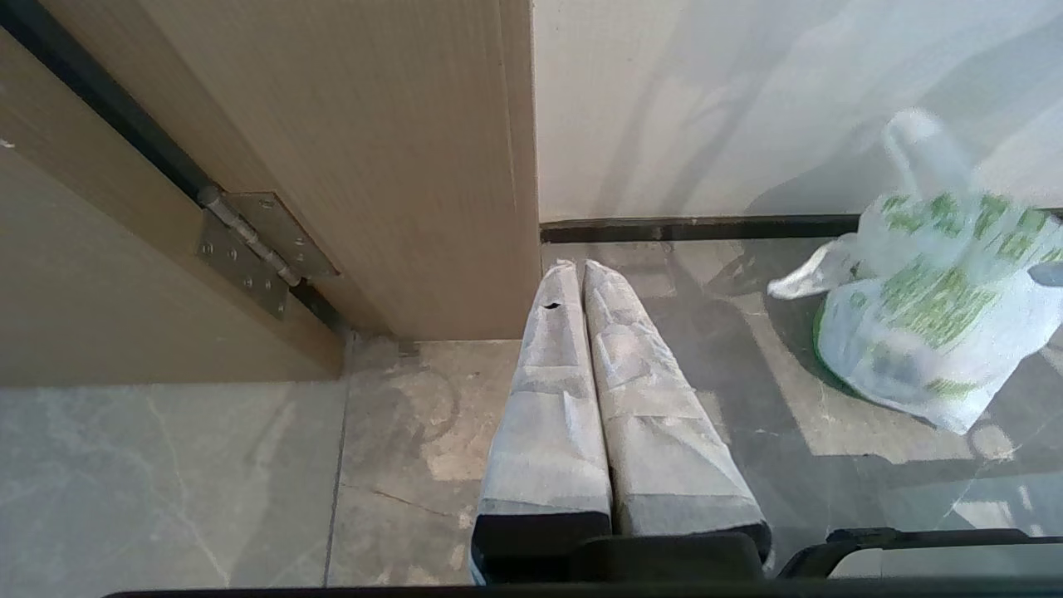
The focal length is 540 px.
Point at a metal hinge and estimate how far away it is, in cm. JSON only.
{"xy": [260, 250], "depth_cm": 50.4}
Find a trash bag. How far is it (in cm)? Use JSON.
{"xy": [939, 281], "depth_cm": 54.9}
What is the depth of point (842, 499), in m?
0.65
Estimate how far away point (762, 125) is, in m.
0.58
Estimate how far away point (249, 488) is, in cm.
66.0
